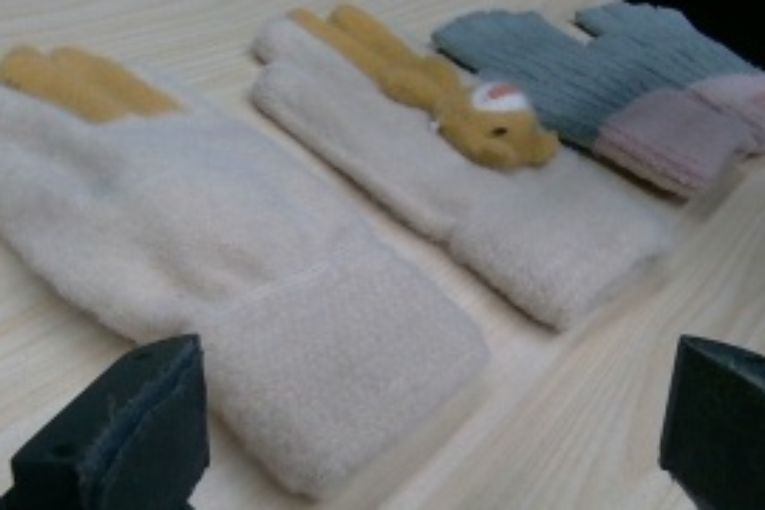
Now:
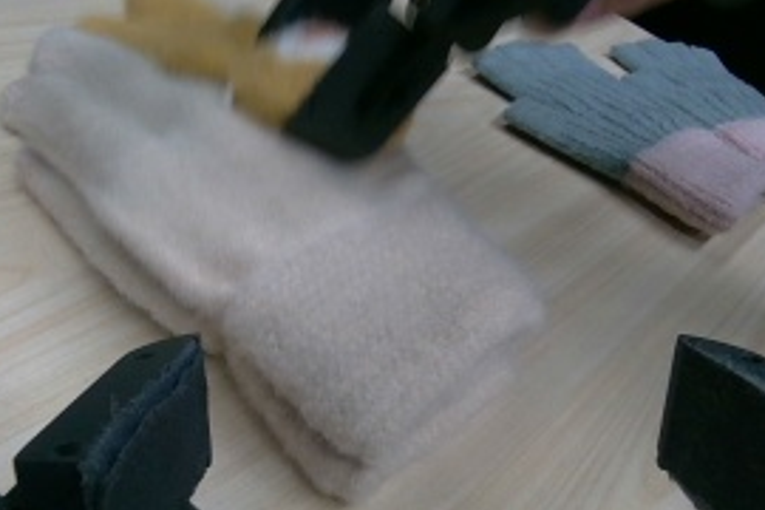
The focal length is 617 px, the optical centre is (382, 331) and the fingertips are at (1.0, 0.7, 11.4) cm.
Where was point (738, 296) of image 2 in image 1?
[718, 256]
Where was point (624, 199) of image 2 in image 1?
[595, 166]
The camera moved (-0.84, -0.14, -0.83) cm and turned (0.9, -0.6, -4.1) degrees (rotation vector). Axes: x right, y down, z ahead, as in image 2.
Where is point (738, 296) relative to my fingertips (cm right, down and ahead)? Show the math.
Same point in image 1: (718, 256)
Lens distortion: small
With the camera's turn undone = (718, 256) rotated by (-0.9, 0.6, 4.1) degrees = (730, 290)
Shift in x = 730 - 738 = -8 px, too small to triangulate
Estimated depth ≈ 25.8 cm
Right of the camera = (x - centre x) × depth / focal length = (738 - 382) × 25.8 / 617 = 14.9 cm
Down from the camera = (y - centre y) × depth / focal length = (296 - 331) × 25.8 / 617 = -1.5 cm
Offset = (right, down, depth) - fingertips = (14.9, -1.5, 25.8) - (1.0, 0.7, 11.4) = (13.9, -2.2, 14.4) cm
If I closed now, would that point be between the fingertips? no
